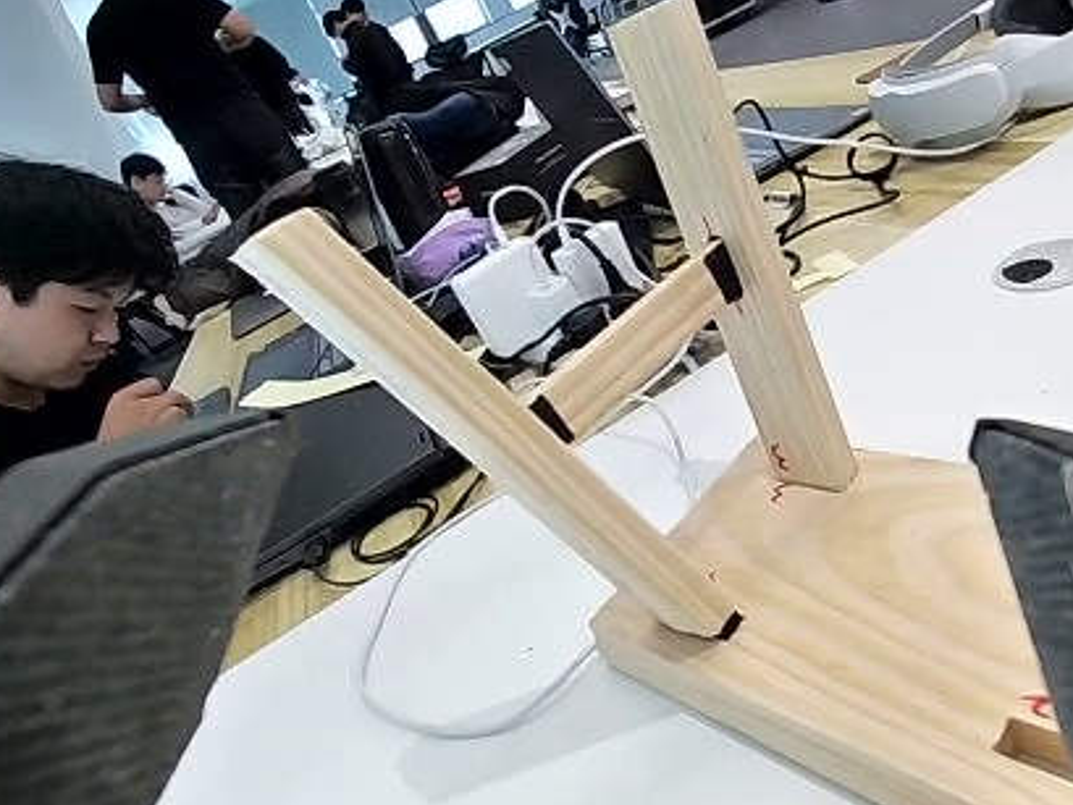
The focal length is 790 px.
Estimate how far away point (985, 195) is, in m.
0.610
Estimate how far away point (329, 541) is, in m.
0.602
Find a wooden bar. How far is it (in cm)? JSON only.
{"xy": [665, 53], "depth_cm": 26.7}
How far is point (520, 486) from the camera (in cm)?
26.1
